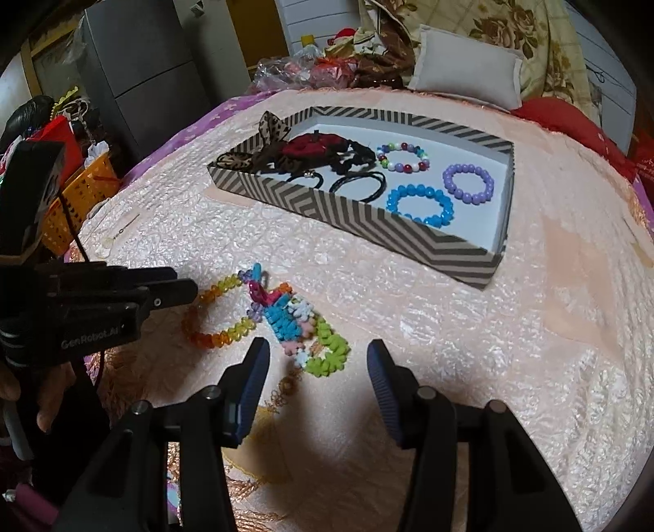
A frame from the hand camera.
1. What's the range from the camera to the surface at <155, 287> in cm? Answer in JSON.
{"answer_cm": 13.6}
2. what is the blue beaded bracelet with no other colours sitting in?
the striped box
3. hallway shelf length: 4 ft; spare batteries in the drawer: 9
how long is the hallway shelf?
the hallway shelf is 4 ft long.
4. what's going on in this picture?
black grippers are held over a bed with a shiny pale cover, where colourful beaded bracelets lie in a pile near a striped box holding more bracelets and hair accessories.
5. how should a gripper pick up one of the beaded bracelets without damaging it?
pinch it gently by a few beads and lift slowly so the string doesn't stretch or snap.
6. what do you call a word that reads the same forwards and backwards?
it's called a palindrome.
